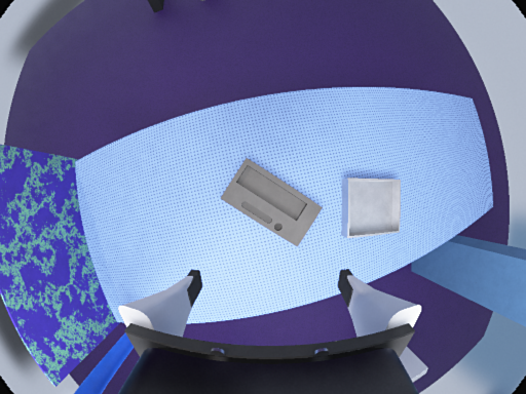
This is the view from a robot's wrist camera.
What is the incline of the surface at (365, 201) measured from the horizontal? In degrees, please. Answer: 0
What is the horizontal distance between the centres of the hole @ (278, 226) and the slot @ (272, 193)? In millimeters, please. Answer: 77
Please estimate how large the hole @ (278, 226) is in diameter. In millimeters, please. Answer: 18
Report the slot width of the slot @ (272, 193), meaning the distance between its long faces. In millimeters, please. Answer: 46
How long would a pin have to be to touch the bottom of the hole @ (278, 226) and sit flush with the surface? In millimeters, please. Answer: 13
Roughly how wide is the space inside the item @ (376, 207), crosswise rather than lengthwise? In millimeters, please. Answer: 130
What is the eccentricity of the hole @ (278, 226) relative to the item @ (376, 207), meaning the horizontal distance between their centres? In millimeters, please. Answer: 247
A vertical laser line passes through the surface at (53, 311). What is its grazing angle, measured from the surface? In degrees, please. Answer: 0
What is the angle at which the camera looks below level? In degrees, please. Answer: 88
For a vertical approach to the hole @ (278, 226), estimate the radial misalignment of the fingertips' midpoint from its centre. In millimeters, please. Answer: 46
